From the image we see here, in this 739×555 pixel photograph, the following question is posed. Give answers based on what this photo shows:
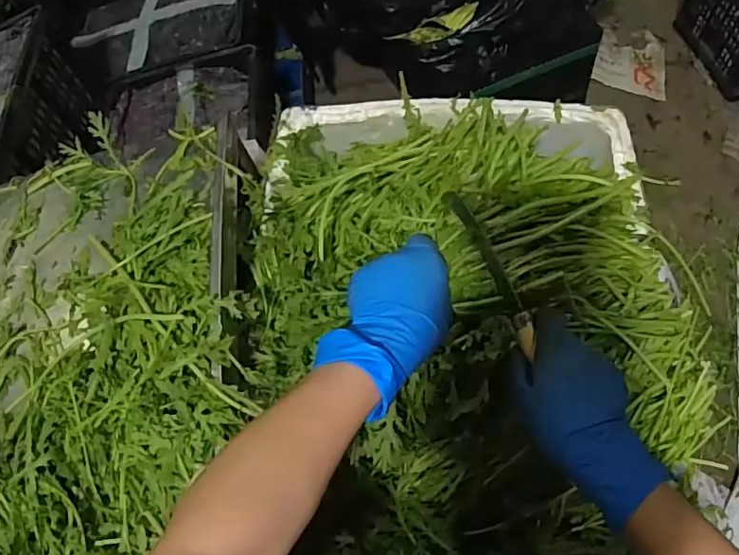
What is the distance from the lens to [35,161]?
88.4cm

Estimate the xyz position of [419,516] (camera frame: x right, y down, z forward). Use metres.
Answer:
(0.047, 0.237, 0.543)

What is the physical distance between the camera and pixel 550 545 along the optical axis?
52.9 cm

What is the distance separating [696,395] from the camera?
50.0 centimetres

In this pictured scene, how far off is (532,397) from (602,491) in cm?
8.1

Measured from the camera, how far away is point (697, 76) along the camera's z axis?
4.970 feet

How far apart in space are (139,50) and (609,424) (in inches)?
50.37

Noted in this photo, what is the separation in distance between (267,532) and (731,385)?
4.340 ft

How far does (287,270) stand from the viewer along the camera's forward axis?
0.64 m

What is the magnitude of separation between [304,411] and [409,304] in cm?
11.5

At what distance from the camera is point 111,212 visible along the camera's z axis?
591 millimetres

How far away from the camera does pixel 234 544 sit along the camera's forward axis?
0.27 meters

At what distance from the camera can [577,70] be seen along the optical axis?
1295mm

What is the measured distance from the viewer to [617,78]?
1.54 meters

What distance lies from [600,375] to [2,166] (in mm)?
897

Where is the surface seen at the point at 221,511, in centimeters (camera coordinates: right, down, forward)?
(-7.8, 11.7, 27.4)

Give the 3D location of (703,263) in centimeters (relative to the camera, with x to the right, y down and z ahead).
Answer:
(84.2, -5.6, 130.3)

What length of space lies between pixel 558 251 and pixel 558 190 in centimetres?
5.9
